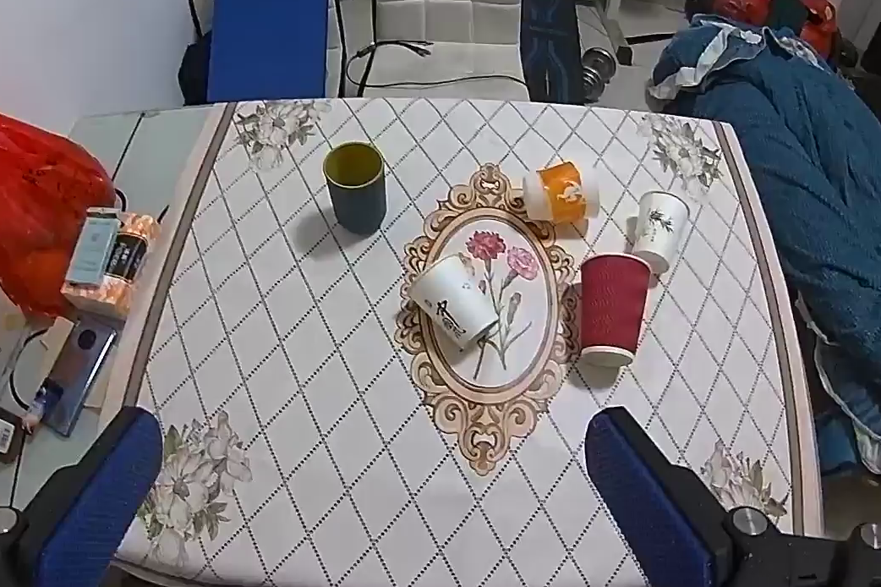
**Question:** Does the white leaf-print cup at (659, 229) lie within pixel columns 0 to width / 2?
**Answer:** No

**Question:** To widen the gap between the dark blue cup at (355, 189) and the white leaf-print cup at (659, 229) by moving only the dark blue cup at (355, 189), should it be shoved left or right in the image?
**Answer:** Left

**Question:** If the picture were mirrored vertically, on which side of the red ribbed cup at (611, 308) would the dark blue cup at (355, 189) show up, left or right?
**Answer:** Left

